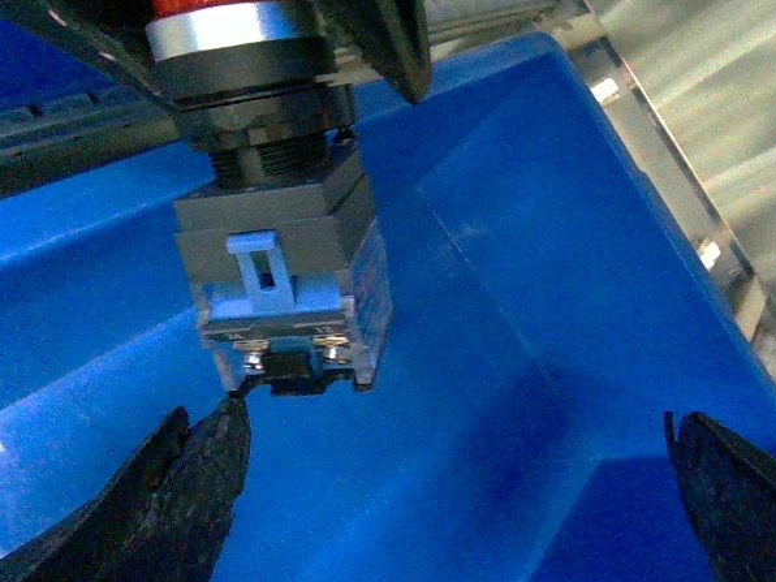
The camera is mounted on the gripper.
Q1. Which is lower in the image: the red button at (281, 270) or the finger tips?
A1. the finger tips

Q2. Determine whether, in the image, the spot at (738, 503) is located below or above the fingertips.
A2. below

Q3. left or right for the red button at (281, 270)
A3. left

